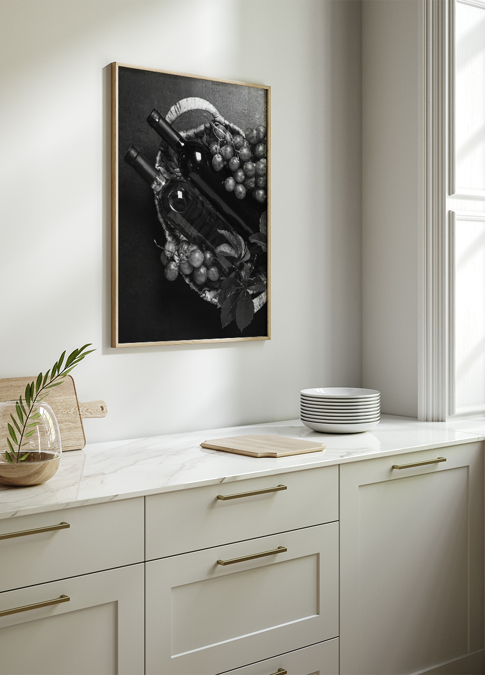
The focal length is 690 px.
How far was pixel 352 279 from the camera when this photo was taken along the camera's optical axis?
282cm

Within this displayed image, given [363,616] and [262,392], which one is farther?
[262,392]

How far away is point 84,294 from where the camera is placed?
2164 mm

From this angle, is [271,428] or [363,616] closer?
[363,616]

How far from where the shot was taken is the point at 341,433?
7.70ft

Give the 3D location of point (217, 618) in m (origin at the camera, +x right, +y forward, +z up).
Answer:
(-0.06, 1.78, -0.72)

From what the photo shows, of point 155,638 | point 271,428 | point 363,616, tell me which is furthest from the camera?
point 271,428

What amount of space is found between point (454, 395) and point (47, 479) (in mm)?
1556

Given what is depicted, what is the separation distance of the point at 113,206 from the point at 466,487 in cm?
149

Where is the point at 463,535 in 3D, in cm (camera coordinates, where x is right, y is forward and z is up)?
(74, 232, -67)

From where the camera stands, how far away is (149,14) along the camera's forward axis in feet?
7.44

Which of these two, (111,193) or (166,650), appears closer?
(166,650)

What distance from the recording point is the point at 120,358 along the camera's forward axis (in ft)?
7.35

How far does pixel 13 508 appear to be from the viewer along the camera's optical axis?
1.47 m

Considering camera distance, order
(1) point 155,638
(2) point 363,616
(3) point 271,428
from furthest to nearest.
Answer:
(3) point 271,428 → (2) point 363,616 → (1) point 155,638

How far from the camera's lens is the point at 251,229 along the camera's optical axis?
2.51m

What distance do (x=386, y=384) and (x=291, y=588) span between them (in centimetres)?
109

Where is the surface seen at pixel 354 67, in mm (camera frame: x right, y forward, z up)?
(452, 2793, 1095)

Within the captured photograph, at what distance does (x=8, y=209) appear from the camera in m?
2.01

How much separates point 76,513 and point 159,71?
1461 mm

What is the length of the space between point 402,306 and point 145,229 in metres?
1.06

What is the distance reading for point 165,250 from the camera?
2297 millimetres

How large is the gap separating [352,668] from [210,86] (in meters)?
1.93
